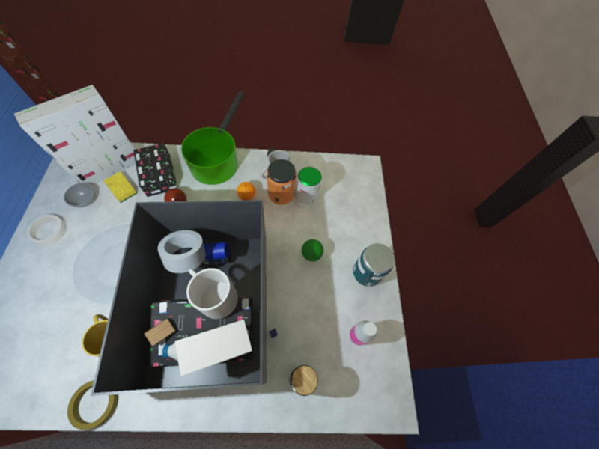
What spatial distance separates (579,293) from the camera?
74.92 inches

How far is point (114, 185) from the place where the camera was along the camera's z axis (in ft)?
3.090

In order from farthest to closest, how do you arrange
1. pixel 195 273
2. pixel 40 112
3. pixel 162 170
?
pixel 162 170
pixel 40 112
pixel 195 273

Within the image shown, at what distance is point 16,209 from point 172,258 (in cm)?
59.3

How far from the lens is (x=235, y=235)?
883 mm

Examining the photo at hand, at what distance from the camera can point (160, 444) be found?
95.0 cm

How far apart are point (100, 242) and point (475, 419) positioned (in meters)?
1.303

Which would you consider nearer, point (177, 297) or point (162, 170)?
point (177, 297)

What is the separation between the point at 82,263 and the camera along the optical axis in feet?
2.744

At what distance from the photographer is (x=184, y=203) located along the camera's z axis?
27.99 inches

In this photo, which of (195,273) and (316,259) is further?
(316,259)

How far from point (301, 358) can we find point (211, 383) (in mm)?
230

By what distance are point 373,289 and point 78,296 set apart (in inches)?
32.34

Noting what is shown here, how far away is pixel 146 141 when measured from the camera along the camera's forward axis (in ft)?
7.431

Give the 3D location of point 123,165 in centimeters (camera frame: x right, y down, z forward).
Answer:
(-58.9, -20.0, 99.1)

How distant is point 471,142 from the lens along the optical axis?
246.8 centimetres

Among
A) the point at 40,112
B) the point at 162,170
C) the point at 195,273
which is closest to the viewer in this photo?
the point at 195,273

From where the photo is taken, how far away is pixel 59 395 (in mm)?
699

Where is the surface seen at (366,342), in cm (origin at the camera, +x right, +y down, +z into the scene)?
(16.2, 28.6, 71.5)

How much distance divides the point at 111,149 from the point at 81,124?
11.8 cm

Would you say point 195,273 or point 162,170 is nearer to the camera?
point 195,273

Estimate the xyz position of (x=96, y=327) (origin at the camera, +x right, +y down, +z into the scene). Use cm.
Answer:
(-47.4, 24.1, 69.0)

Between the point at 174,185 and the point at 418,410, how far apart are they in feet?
4.683
